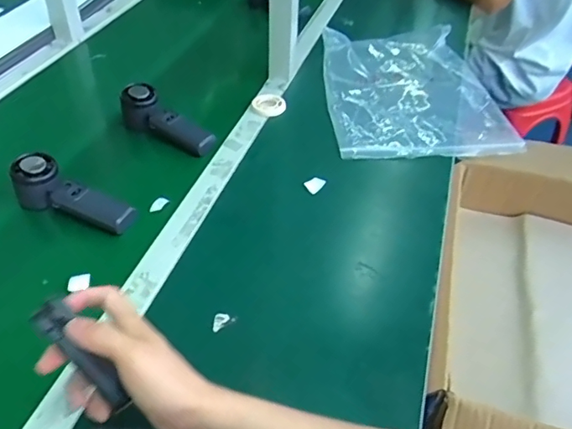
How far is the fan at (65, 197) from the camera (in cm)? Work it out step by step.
Endpoints: (11, 163), (122, 233)
True size: about 16.5 cm
Apparent size = sqrt((122 - 11)^2 + (233 - 163)^2) = 131 px
Focal length: about 520 px
Depth = focal length * true size / apparent size = 520 * 16.5 / 131 = 65.5 cm
